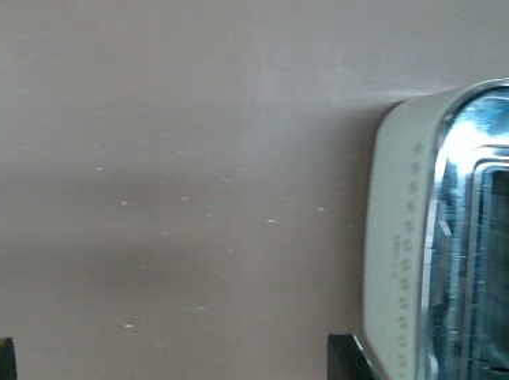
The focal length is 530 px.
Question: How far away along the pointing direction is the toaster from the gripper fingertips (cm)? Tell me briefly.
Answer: Estimated 18.2 cm.

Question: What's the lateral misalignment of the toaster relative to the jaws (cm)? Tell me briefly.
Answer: Maybe 21.2 cm right.

